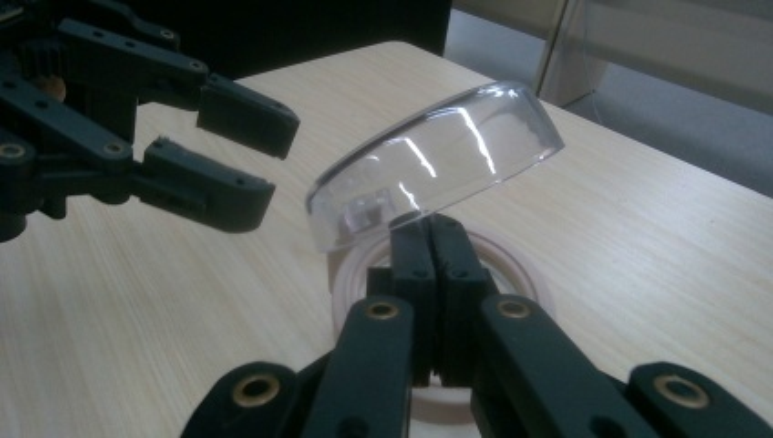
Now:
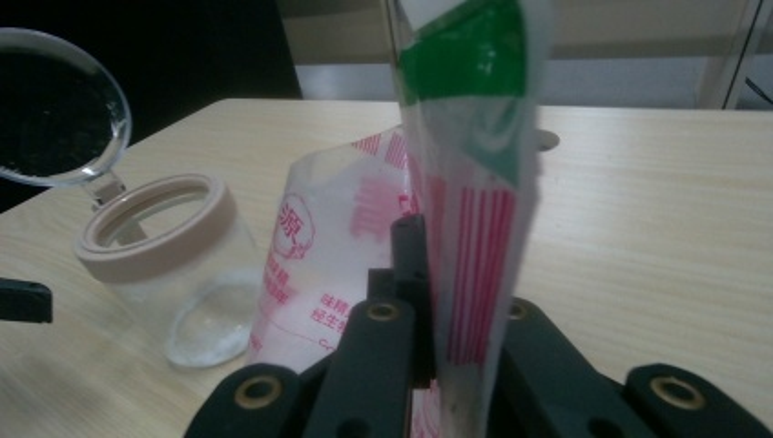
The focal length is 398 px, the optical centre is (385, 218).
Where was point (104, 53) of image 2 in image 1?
out of view
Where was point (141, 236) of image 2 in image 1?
hidden
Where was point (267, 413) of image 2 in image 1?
on the gripper
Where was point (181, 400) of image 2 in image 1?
out of view
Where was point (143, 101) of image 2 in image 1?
out of view
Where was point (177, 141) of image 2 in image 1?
[346, 77]
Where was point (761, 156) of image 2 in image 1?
out of view
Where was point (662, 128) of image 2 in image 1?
out of view
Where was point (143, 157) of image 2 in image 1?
[307, 83]
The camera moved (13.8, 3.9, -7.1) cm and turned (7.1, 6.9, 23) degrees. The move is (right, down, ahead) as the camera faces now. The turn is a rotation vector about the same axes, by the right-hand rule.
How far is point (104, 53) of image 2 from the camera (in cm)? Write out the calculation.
Same point in image 1: out of view, so can't triangulate
Depth ≈ 87.8 cm
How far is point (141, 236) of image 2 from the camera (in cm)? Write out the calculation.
Same point in image 1: hidden, so can't triangulate
Depth ≈ 22.3 cm
